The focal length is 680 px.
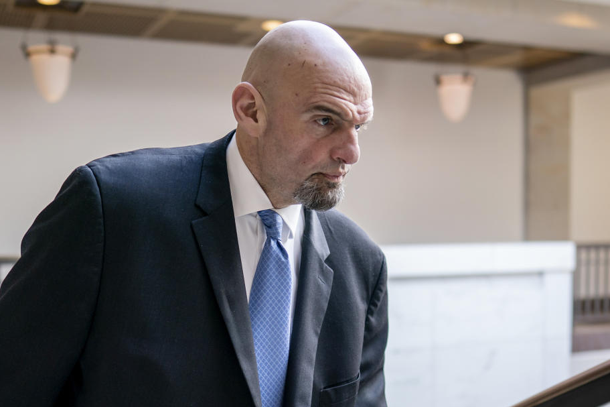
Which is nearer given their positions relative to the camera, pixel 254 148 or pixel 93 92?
pixel 254 148

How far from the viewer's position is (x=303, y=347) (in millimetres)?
1441

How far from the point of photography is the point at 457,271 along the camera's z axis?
574 cm

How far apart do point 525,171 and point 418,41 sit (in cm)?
344

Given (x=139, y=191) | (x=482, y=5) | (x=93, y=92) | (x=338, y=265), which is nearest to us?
(x=139, y=191)

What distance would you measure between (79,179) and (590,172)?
38.2 feet

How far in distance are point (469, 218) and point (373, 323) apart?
9528 millimetres

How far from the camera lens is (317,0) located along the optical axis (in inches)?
242

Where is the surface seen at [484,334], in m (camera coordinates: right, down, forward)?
(1.55, 1.13, 5.88)

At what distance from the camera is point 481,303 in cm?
587

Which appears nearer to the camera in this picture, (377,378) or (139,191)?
(139,191)

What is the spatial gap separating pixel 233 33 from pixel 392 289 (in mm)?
4494

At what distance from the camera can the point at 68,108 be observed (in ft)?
28.2

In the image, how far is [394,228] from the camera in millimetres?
10316

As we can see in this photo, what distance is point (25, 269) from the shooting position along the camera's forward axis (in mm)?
1278

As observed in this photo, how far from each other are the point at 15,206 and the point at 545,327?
6.24 m

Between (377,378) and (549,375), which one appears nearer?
(377,378)

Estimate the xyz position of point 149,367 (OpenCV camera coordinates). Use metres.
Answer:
(-0.29, 0.31, 1.28)

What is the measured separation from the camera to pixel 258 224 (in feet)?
4.86

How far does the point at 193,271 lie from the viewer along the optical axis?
133 cm

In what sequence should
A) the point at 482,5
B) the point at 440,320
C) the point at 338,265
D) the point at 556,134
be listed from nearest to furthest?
the point at 338,265, the point at 440,320, the point at 482,5, the point at 556,134

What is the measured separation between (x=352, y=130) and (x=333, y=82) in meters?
0.10

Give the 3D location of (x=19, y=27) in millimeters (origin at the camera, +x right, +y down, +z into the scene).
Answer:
(-3427, -2108, 8129)
